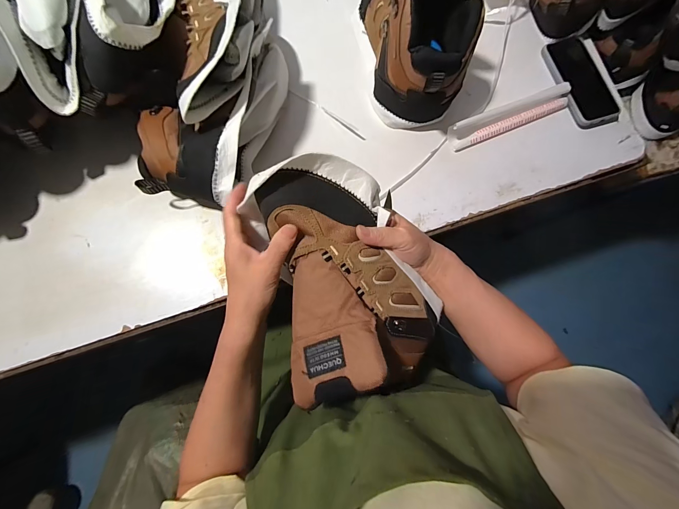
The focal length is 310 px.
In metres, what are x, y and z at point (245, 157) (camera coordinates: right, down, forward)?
(-0.132, -0.137, 0.431)

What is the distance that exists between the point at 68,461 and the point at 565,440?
1.441m

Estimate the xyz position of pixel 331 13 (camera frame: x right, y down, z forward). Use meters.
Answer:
(-0.012, -0.399, 0.505)

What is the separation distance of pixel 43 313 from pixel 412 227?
0.495 metres

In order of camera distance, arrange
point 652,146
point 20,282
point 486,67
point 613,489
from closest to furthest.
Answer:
point 613,489, point 20,282, point 486,67, point 652,146

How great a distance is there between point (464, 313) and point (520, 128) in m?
0.334

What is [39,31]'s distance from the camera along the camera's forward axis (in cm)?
30.8

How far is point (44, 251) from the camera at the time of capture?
1.354ft

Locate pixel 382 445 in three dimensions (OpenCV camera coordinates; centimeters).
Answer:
(3.2, 14.2, 22.7)

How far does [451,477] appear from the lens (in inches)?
7.58

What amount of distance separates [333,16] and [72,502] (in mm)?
1590

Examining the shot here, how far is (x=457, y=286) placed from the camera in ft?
1.181

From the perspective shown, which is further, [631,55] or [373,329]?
[631,55]

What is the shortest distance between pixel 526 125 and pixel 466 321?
1.157 feet

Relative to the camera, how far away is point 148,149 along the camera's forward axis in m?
0.355

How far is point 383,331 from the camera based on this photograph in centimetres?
30.6

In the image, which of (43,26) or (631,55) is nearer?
(43,26)

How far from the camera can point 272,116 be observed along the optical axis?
0.435 meters

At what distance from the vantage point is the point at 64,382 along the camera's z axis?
1.005 m

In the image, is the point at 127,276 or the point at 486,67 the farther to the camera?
the point at 486,67

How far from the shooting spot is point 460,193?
1.564ft

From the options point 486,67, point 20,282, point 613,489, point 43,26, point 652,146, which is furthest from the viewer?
point 652,146

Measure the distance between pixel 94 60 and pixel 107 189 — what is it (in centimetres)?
16.8
